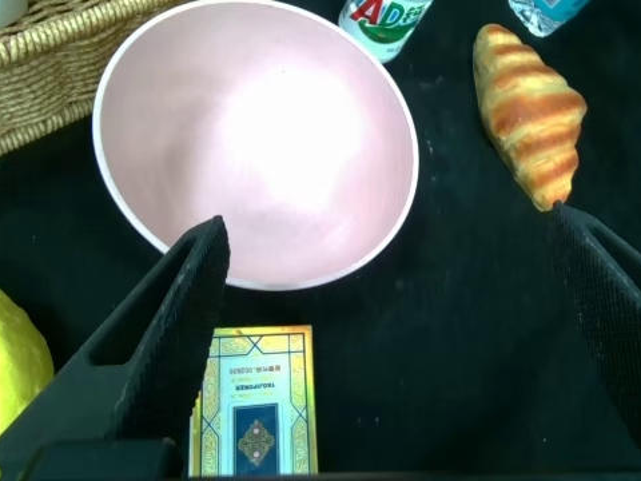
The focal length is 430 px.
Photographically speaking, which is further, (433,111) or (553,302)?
(433,111)

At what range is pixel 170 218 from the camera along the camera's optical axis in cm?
22.5

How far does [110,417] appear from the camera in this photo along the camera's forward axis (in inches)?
2.53

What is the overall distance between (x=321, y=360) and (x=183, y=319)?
0.168m

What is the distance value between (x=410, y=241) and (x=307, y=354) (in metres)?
0.105

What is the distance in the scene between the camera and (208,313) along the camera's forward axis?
0.102 m

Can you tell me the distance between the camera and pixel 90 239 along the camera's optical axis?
23.2 centimetres

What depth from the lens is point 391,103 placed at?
230mm

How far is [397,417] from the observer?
24.6 cm

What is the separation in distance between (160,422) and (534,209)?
1.035 ft

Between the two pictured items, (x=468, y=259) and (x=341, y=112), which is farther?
(x=468, y=259)

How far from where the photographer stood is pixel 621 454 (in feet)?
0.907

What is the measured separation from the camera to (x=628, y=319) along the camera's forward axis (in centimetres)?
8.1

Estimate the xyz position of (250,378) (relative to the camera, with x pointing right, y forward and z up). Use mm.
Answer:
(-34, 219, -69)

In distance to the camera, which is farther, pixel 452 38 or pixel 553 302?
pixel 452 38

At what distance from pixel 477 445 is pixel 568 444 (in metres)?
0.069

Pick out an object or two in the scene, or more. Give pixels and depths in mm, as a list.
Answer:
- gold card box [254, 409]: 215 mm

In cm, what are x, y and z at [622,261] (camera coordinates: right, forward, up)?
(6.6, 8.9, -0.5)
